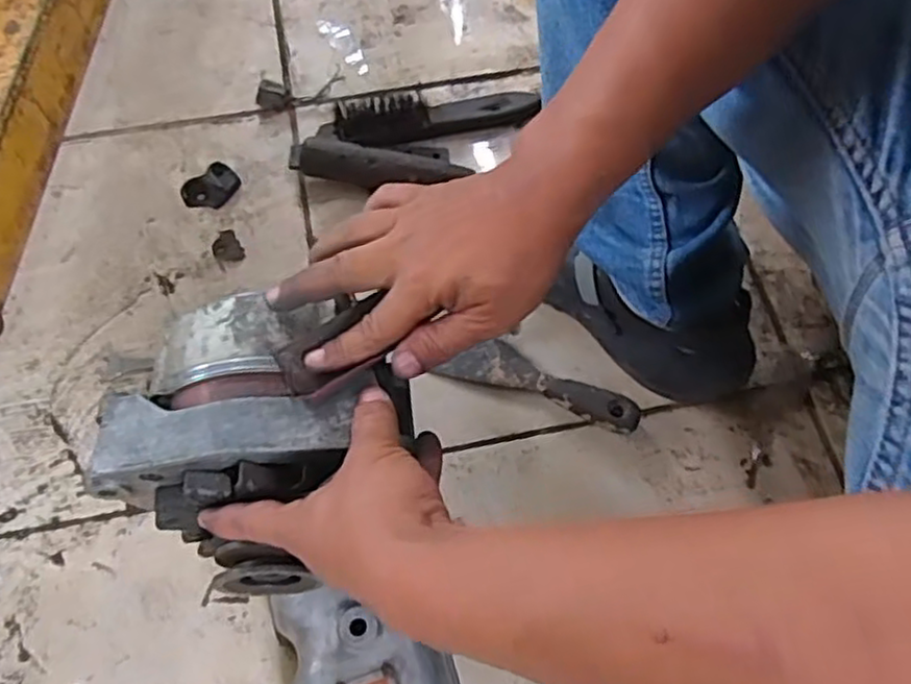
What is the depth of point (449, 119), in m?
0.736
